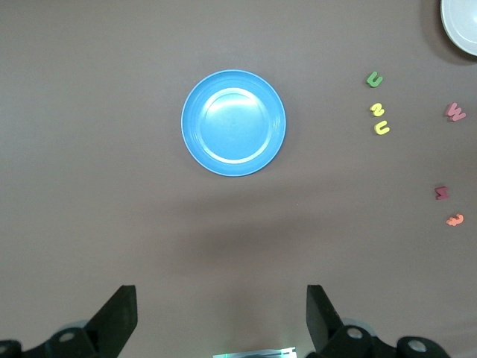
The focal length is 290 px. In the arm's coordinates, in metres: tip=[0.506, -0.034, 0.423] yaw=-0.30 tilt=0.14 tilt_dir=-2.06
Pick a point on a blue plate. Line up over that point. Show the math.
Blue plate: pixel (234, 122)
Going straight down, the gripper lands at: (240, 166)
Error right in the picture: about -0.011 m
Error up in the picture: about 0.084 m
Picture right, in the arm's axes = (cos(yaw), sin(yaw)) = (cos(-0.30), sin(-0.30)) = (0.955, -0.296)
Picture up, in the arm's axes = (-sin(yaw), cos(yaw)) = (0.296, 0.955)
Move = error right * picture right + error up * picture up = -0.011 * (0.955, -0.296) + 0.084 * (0.296, 0.955) = (0.014, 0.083) m
Goal = tip + move = (0.506, -0.034) + (0.014, 0.083) = (0.520, 0.049) m
Length of the move = sqrt(0.014^2 + 0.083^2) = 0.084 m
Lined up to begin with (within 0.02 m)? 0.084 >= 0.02, so no
